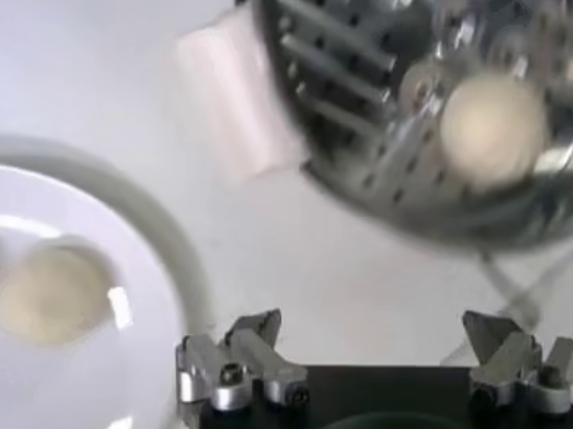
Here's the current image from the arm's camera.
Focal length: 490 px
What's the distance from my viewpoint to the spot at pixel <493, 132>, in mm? Approximately 304 mm.
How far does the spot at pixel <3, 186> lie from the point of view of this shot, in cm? 41.4 cm.
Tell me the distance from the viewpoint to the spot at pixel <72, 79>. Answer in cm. Roughly 42.7 cm.
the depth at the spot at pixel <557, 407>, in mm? Around 137 mm.
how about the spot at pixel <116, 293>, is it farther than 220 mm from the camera yep
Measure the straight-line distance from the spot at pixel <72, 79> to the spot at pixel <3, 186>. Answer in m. They're about 0.101 m apart.
